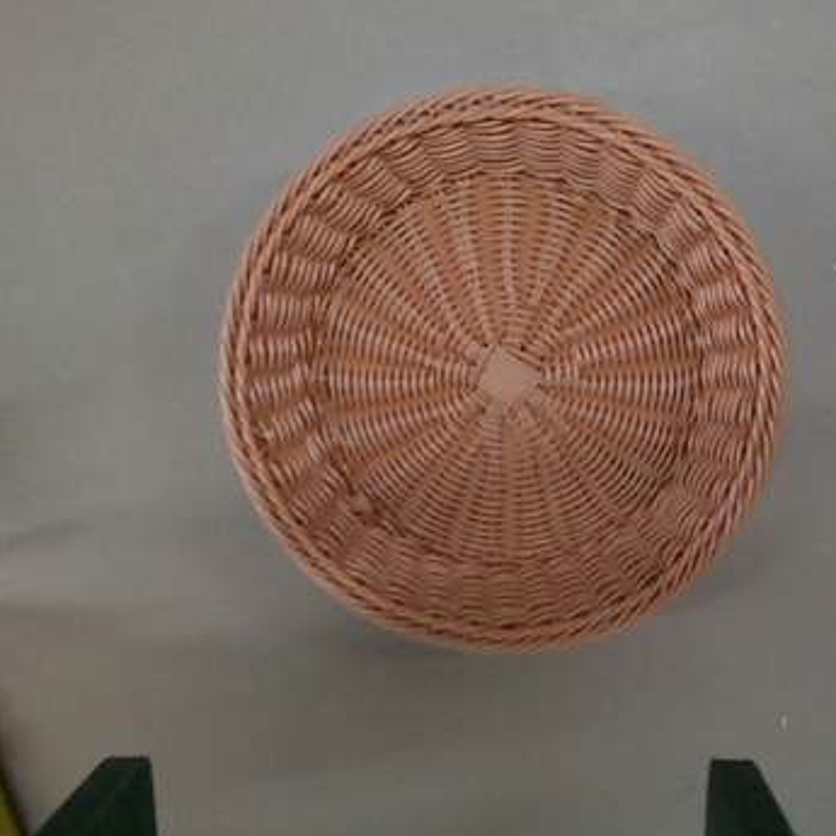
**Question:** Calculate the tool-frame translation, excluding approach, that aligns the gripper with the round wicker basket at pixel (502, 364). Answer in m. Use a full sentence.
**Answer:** The sideways and vertical offset from the gripper's axis to the round wicker basket at pixel (502, 364) is 0.011 meters right and 0.051 meters up.

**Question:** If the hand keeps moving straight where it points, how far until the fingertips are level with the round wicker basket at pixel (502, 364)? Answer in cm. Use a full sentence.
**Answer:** Along the gripper's pointing direction, the round wicker basket at pixel (502, 364) lies ahead of the fingertips by 38.2 centimeters.

